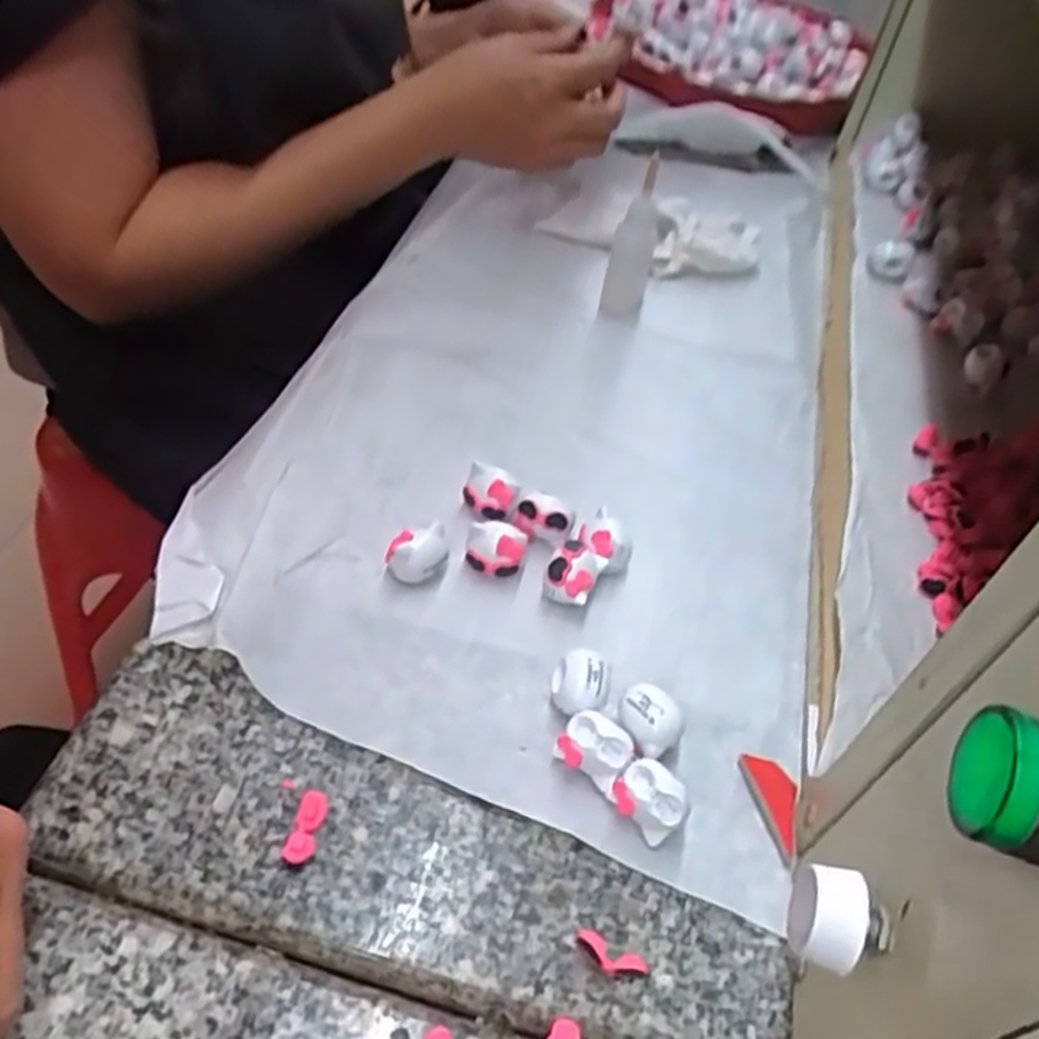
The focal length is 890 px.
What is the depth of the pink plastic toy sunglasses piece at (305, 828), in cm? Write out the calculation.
Endpoints: (320, 790), (292, 866)
Real size ≈ 2.8 cm
Size in pixels = √((320 - 292)² + (866 - 790)²) = 81 px
Depth = focal length · real size / size in pixels = 890 · 2.8 / 81 = 30.8 cm
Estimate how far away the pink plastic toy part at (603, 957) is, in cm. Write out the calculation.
Endpoints: (575, 935), (647, 975)
Real size ≈ 2.6 cm
Size in pixels = √((647 - 575)² + (975 - 935)²) = 82 px
Depth = focal length · real size / size in pixels = 890 · 2.6 / 82 = 28.2 cm
